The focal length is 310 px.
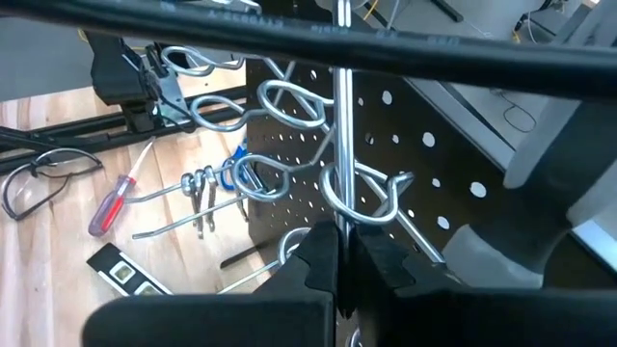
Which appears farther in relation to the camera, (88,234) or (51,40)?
(51,40)

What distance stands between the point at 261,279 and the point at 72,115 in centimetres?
49.6

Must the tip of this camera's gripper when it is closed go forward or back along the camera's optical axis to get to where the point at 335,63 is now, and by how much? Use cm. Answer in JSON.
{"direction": "back", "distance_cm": 5.0}

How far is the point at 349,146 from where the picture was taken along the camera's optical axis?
0.316ft

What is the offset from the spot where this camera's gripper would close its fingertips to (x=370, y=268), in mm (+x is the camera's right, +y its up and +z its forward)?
(2, -3, -38)

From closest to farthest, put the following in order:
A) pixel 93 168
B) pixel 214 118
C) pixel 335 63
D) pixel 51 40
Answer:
pixel 335 63, pixel 93 168, pixel 214 118, pixel 51 40

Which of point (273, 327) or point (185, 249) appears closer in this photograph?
point (273, 327)

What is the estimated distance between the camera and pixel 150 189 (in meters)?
0.544

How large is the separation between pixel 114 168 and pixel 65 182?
0.076m

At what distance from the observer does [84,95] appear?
0.639m

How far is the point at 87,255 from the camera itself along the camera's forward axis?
1.534ft

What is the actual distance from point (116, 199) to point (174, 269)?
0.152 meters

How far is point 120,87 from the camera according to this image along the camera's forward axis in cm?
48.4

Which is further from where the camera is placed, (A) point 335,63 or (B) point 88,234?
(B) point 88,234

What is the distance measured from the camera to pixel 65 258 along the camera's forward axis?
46.1cm

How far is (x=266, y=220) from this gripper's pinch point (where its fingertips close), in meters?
0.322

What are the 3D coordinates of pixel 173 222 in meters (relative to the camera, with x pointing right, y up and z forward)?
(-0.234, -0.081, 0.516)

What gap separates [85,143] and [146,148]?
0.320 ft

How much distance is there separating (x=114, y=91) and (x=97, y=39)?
0.246ft

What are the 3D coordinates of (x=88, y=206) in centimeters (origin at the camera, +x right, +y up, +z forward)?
(-37.3, -5.5, 51.0)

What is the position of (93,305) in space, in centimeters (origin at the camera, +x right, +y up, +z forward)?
(-30.8, -18.4, 43.2)

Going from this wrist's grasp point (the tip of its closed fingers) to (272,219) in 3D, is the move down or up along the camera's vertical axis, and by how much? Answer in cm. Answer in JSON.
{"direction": "down", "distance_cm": 4.0}

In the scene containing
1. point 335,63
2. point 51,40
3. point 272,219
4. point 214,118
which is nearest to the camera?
point 335,63

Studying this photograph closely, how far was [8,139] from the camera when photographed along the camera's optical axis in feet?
1.571

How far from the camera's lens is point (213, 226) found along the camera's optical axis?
51.1cm

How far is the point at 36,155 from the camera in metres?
0.525
